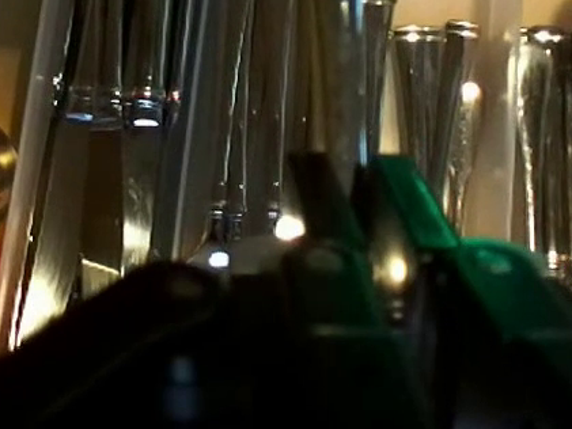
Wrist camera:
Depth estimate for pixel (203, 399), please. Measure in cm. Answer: Approximately 12.4cm.
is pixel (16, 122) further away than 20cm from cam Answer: Yes
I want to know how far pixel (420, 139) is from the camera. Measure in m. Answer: I'd estimate 0.476m.
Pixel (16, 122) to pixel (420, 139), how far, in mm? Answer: Roughly 193mm.
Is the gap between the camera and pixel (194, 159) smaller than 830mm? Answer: Yes
